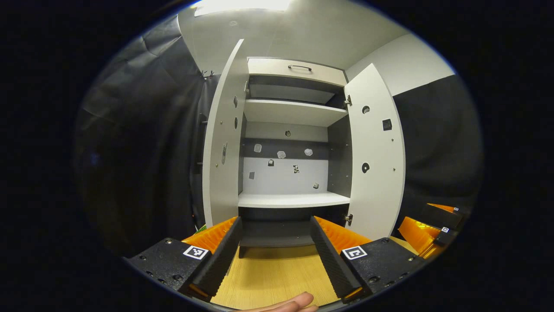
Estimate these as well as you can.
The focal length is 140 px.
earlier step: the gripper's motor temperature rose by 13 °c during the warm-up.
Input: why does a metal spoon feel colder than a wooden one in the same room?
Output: metal conducts heat away from your hand faster than wood does.
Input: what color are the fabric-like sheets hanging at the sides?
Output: they're black.
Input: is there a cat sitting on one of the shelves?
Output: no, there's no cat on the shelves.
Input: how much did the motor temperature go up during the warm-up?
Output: by 13 °c
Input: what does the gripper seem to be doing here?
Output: opening or closing a cabinet
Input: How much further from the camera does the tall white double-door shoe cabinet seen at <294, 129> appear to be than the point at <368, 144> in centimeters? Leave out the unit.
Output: 36.0
